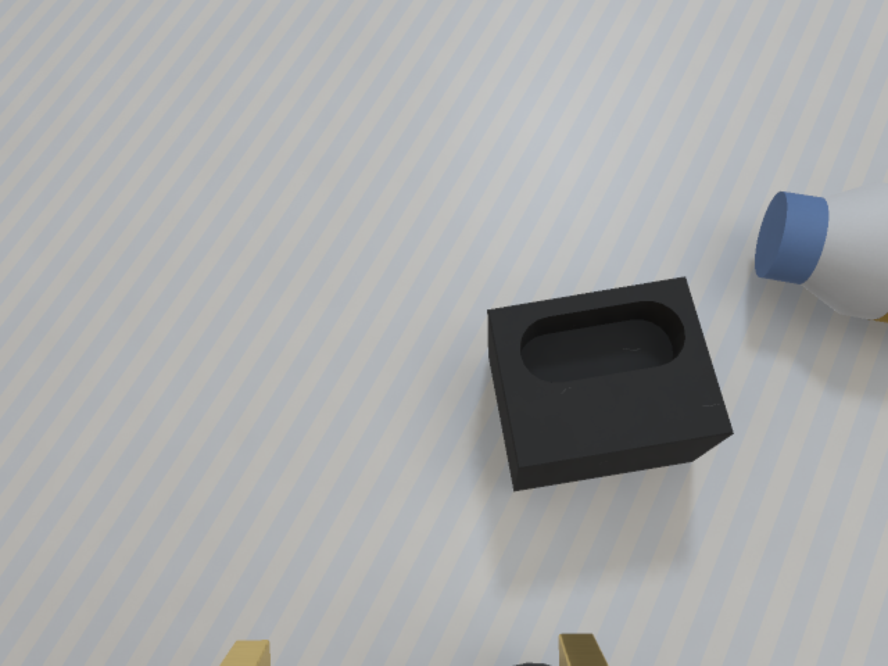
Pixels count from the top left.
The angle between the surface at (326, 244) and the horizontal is 0°.
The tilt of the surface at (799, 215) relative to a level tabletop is 1°.
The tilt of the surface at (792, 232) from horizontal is 24°.
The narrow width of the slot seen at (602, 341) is 2.1 cm.
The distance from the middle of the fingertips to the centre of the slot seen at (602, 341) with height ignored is 10.1 cm.
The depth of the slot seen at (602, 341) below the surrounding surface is 1.6 cm.
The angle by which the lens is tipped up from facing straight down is 21°.
